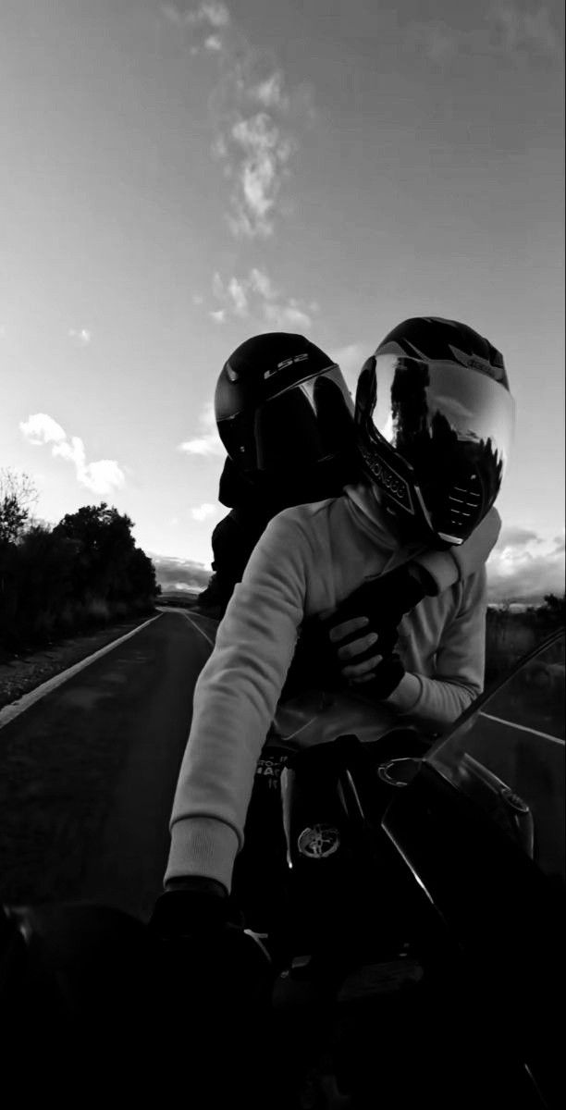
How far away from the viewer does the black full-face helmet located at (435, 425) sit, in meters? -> From the lens, the black full-face helmet located at (435, 425) is about 1.335m away.
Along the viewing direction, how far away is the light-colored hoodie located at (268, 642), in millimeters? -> The light-colored hoodie located at (268, 642) has a depth from the camera of 1353mm.
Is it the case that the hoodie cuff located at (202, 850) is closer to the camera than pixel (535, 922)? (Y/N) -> N
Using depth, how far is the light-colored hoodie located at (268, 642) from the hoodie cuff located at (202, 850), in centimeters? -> The actual distance between the light-colored hoodie located at (268, 642) and the hoodie cuff located at (202, 850) is close to 31.0cm.
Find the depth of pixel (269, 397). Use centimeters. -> From the lens, pixel (269, 397) is about 166.9cm away.
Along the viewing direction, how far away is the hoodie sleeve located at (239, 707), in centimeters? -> Relative to the camera, the hoodie sleeve located at (239, 707) sits at a depth of 126.9cm.
